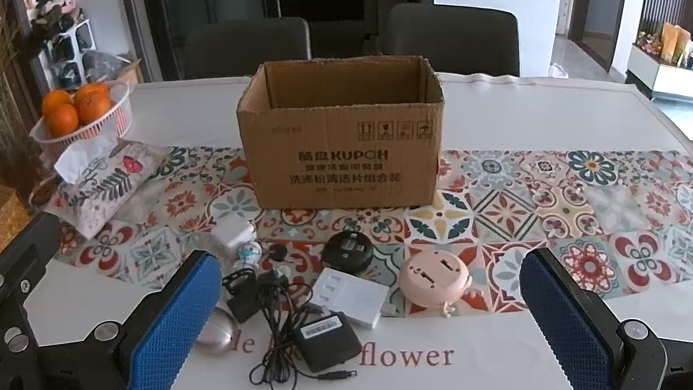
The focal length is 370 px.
Query: Depth to the white charger at (x=339, y=292), please.
Options: 52.9 cm | 35.6 cm | 24.0 cm | 78.4 cm
Result: 35.6 cm
Query: Where along the depth axis is the cardboard box at (x=332, y=134), counting from the camera?
Options: 18.2 cm | 188.0 cm | 86.4 cm | 39.7 cm
Result: 39.7 cm
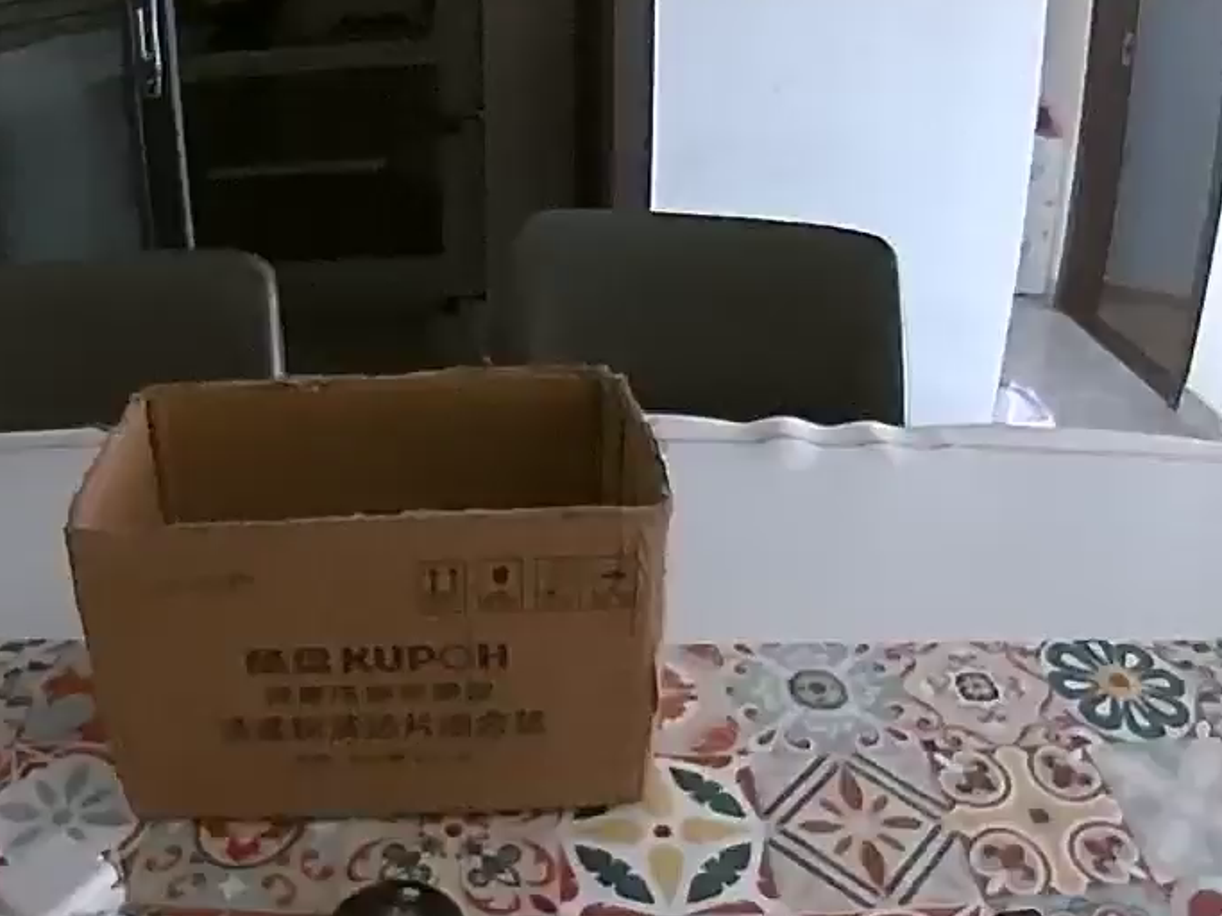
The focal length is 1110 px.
Query: Depth to the cardboard box at (x=339, y=593), please.
Options: 40.6 cm | 27.7 cm
Result: 40.6 cm
